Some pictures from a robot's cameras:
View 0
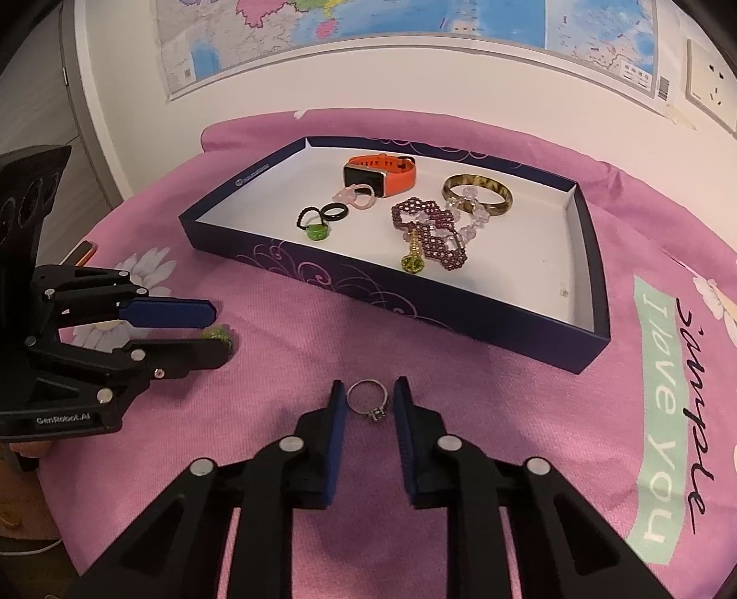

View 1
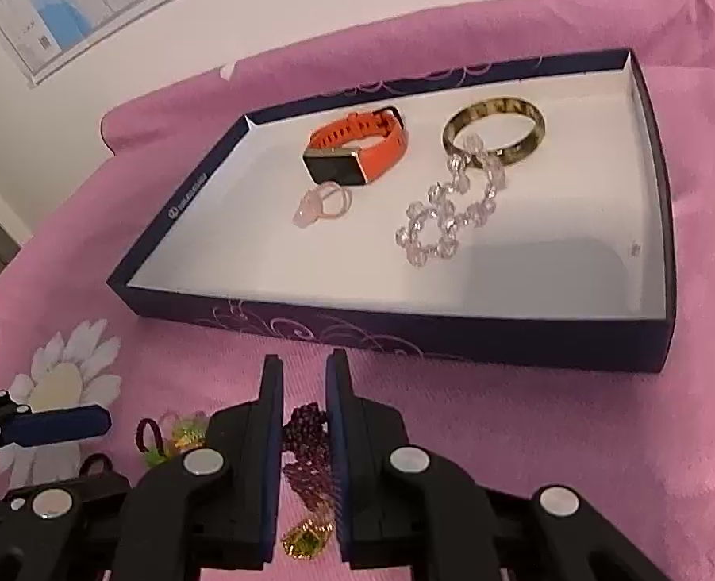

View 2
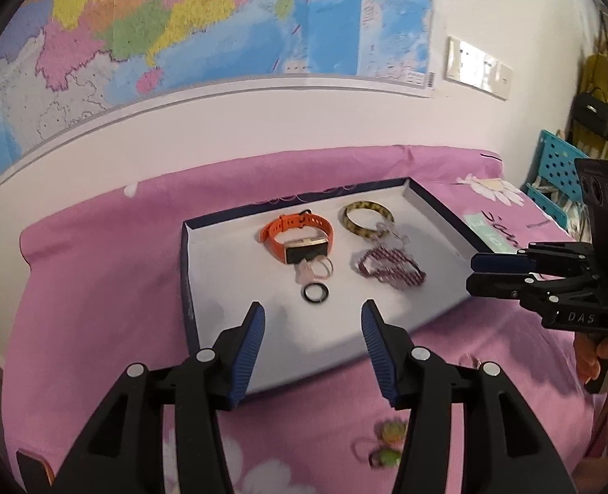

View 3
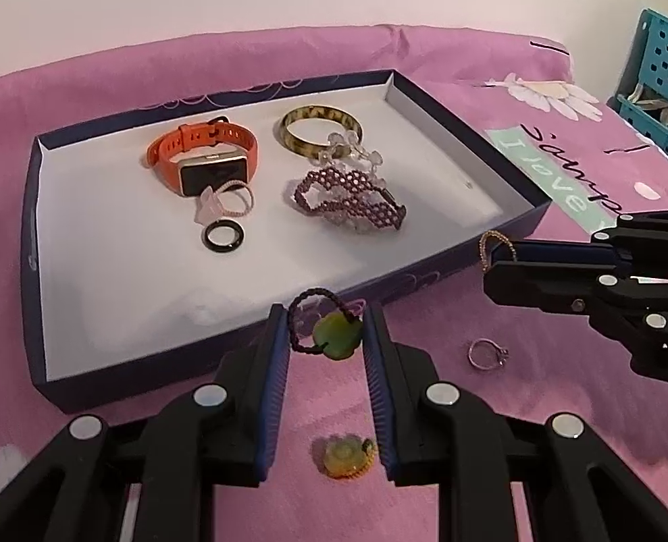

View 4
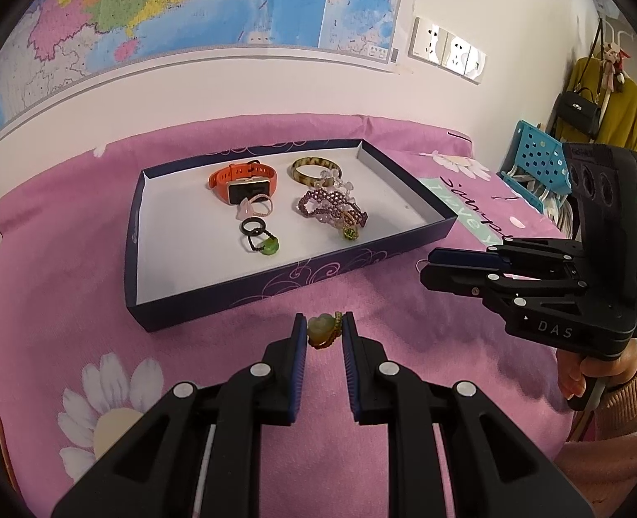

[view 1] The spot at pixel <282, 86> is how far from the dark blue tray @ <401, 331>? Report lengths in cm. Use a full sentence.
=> The distance of the dark blue tray @ <401, 331> from the spot at pixel <282, 86> is about 34 cm.
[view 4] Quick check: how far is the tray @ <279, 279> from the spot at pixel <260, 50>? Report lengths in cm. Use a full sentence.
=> A straight line from the tray @ <279, 279> to the spot at pixel <260, 50> would be 32 cm long.
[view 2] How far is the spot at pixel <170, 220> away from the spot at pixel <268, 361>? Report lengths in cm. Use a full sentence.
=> The distance from the spot at pixel <170, 220> to the spot at pixel <268, 361> is 24 cm.
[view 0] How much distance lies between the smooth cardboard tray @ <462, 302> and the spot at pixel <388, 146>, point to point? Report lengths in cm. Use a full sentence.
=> The Euclidean distance from the smooth cardboard tray @ <462, 302> to the spot at pixel <388, 146> measures 22 cm.
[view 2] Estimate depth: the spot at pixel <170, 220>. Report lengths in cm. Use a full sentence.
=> Looking through the camera, the spot at pixel <170, 220> is about 30 cm away.
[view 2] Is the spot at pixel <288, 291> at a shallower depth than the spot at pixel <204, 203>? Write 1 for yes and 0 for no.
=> 1
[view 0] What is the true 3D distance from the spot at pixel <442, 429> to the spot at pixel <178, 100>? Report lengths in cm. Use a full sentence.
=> The Euclidean distance from the spot at pixel <442, 429> to the spot at pixel <178, 100> measures 83 cm.
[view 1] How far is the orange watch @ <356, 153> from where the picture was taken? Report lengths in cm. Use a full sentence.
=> Along the camera's viewing axis, the orange watch @ <356, 153> is 27 cm out.
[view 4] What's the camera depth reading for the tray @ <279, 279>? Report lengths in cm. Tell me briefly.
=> The tray @ <279, 279> appears at a camera distance of 17 cm.
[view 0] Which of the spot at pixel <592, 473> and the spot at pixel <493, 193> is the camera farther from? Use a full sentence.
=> When the spot at pixel <592, 473> and the spot at pixel <493, 193> are compared by camera distance, the farther is the spot at pixel <493, 193>.
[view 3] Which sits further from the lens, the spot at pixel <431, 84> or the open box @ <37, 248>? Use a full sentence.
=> Between the spot at pixel <431, 84> and the open box @ <37, 248>, the one that lies farther from the camera is the spot at pixel <431, 84>.
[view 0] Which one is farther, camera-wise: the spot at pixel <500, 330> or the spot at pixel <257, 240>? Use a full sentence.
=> Checking the spot at pixel <500, 330> against the spot at pixel <257, 240>, the farther from the camera turns out to be the spot at pixel <257, 240>.
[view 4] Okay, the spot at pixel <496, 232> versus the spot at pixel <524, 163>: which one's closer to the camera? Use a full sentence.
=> Of the two, the spot at pixel <496, 232> and the spot at pixel <524, 163>, the one nearest the camera is the spot at pixel <496, 232>.
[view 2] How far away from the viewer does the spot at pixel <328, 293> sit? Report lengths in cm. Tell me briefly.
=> The depth of the spot at pixel <328, 293> is 22 cm.
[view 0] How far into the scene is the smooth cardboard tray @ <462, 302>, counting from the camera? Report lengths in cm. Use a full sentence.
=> The distance between the lens and the smooth cardboard tray @ <462, 302> is 13 cm.
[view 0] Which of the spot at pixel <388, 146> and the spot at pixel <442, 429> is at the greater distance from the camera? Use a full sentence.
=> Of the spot at pixel <388, 146> and the spot at pixel <442, 429>, the more remote from the camera is the spot at pixel <388, 146>.
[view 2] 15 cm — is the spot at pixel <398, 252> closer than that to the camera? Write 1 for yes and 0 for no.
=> 0
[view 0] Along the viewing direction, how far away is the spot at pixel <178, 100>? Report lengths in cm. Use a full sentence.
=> From the lens, the spot at pixel <178, 100> is about 48 cm away.
